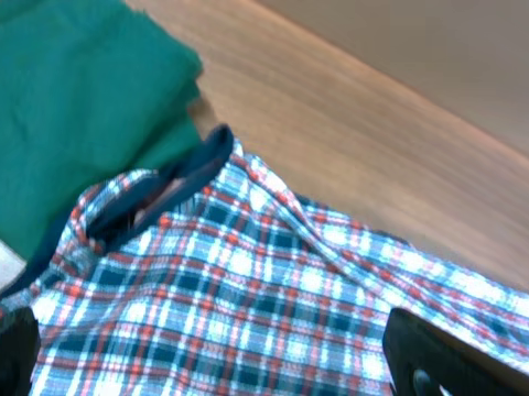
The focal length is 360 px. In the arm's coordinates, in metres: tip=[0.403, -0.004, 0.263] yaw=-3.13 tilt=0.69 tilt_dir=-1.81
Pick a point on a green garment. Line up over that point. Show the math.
Green garment: pixel (27, 110)
Going straight down, the gripper lands at: (159, 288)
Error right in the picture ≈ -0.121 m
Error up in the picture ≈ 0.149 m
Picture right, in the arm's axes = (cos(yaw), sin(yaw)) = (cos(-3.13), sin(-3.13)) = (-1.000, -0.012)
Picture up, in the arm's axes = (-sin(yaw), cos(yaw)) = (0.012, -1.000)
Move = error right × picture right + error up × picture up = -0.121 × (-1.000, -0.012) + 0.149 × (0.012, -1.000) = (0.123, -0.148) m
New position = tip + move = (0.403, -0.004) + (0.123, -0.148) = (0.526, -0.152) m
Distance to move = √(0.123² + (-0.148)²) = 0.192 m
Already lined up (within 0.02 m)? 0.192 ≥ 0.02, so no
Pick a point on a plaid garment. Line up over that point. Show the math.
Plaid garment: pixel (237, 303)
Going straight down, the gripper lands at: (159, 288)
Error right in the picture ≈ 0.078 m
Error up in the picture ≈ -0.014 m
Picture right, in the arm's axes = (cos(yaw), sin(yaw)) = (cos(-3.13), sin(-3.13)) = (-1.000, -0.012)
Picture up, in the arm's axes = (-sin(yaw), cos(yaw)) = (0.012, -1.000)
Move = error right × picture right + error up × picture up = 0.078 × (-1.000, -0.012) + (-0.014) × (0.012, -1.000) = (-0.078, 0.013) m
New position = tip + move = (0.403, -0.004) + (-0.078, 0.013) = (0.325, 0.009) m
Distance to move = √((-0.078)² + 0.013²) = 0.079 m
Already lined up (within 0.02 m)? 0.079 ≥ 0.02, so no
